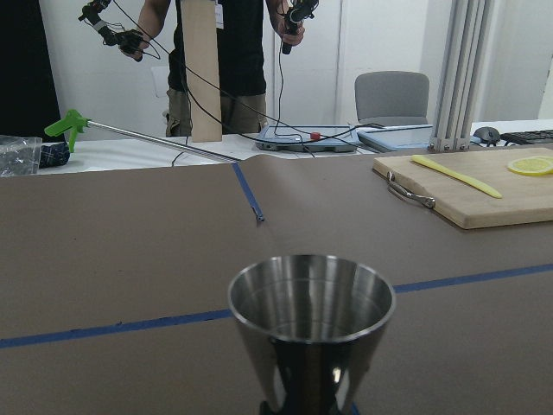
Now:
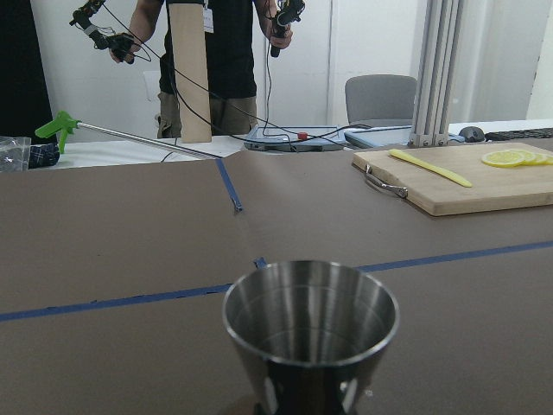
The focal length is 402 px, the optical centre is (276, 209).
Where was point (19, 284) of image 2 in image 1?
[40, 302]
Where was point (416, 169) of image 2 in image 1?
[441, 176]
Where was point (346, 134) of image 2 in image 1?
[359, 134]
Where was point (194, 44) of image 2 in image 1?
[206, 41]
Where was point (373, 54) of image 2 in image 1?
[383, 50]
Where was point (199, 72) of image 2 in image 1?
[210, 69]
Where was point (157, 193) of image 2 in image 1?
[175, 200]
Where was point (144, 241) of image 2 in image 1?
[166, 255]
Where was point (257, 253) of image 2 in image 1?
hidden
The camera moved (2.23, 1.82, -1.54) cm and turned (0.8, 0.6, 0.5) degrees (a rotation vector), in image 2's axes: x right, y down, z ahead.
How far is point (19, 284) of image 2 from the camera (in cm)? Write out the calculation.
Match in image 1: (40, 302)
Lens distortion: small
With the camera's turn undone = (40, 302) rotated by (-0.8, -0.6, -0.5) degrees = (34, 311)
Disparity in y = 311 - 284 = 27 px
Pixels from centre = 311 - 209 = 102 px
Depth = (focal length * move down - pixels from centre * move ahead) / disparity = (402 * 1.82 - 102 * (-1.54)) / 27 = (731.64 - (-157.08)) / 27 = 888.72 / 27 = 32.9 cm
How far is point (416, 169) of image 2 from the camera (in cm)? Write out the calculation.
Match in image 1: (441, 176)
Lens distortion: small
With the camera's turn undone = (441, 176) rotated by (-0.8, -0.6, -0.5) degrees = (436, 180)
Disparity in x = 436 - 416 = 20 px
Pixels from centre = 436 - 276 = 160 px
Depth = (focal length * move right - pixels from centre * move ahead) / disparity = (402 * 2.23 - 160 * (-1.54)) / 20 = (896.46 - (-246.4)) / 20 = 1142.86 / 20 = 57.1 cm
